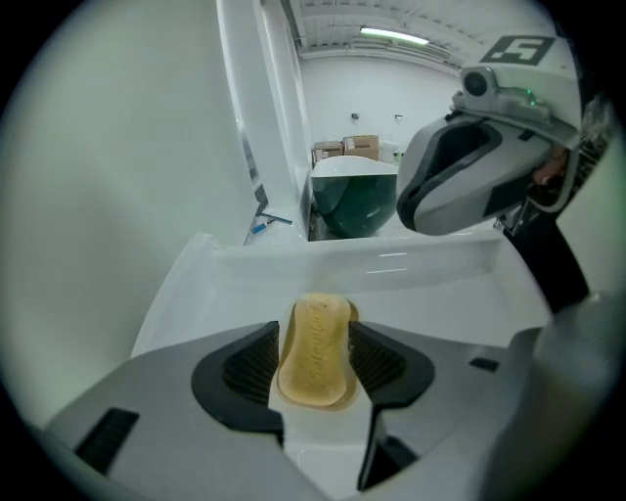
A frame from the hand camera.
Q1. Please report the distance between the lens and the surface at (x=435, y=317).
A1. Its depth is about 4.6in.

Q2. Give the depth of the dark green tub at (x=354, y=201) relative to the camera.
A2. The depth is 32.8in.

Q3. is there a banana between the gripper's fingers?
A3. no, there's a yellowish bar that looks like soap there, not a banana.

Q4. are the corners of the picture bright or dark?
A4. the corners are dark, with the view showing in a rounded shape.

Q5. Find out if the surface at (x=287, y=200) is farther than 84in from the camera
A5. No.

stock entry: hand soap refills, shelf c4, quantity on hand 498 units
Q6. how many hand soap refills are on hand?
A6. there are 498 units on hand.

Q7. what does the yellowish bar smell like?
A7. can't tell from a photo

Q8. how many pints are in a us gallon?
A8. there are 8 pints in a us gallon.

